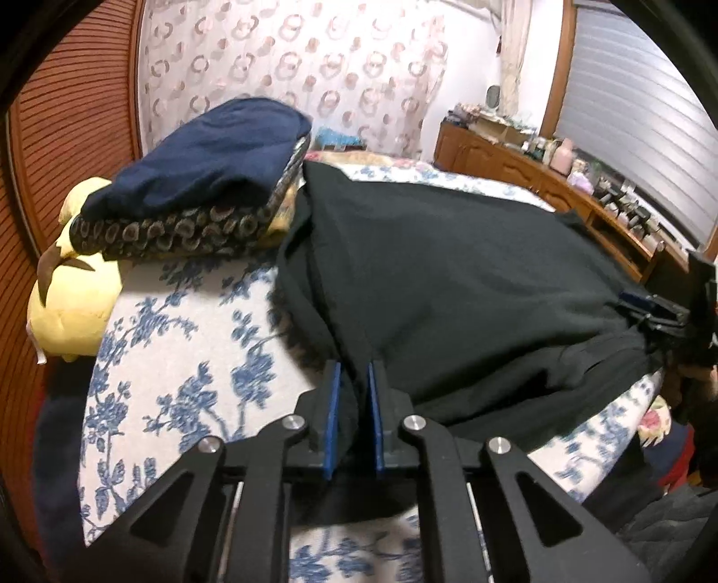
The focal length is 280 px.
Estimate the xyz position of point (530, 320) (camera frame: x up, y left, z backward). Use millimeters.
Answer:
(-16, -119, -161)

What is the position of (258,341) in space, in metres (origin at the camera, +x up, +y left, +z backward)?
(-0.026, 0.058, -0.154)

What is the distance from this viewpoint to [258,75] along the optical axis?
4.463 ft

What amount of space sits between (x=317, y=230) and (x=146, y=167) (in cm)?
17.1

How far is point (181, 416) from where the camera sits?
4.39 inches

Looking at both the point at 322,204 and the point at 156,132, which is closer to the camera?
the point at 322,204

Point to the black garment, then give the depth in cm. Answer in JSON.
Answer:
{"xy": [471, 279], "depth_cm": 19.6}

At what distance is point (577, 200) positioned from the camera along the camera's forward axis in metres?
0.992

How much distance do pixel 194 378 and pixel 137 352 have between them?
49 mm

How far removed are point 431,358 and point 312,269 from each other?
0.301 feet

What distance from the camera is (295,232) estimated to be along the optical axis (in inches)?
7.75

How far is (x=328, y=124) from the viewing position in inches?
69.93

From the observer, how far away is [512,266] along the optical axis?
0.224 meters

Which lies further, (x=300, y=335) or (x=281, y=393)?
(x=300, y=335)

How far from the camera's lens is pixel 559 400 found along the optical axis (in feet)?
0.386

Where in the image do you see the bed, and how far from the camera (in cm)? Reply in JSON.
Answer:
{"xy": [180, 358], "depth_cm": 13.6}

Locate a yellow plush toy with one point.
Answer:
(72, 296)

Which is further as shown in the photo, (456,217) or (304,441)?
(456,217)

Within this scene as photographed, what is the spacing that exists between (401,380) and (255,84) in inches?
83.52

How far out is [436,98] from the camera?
5.821 ft
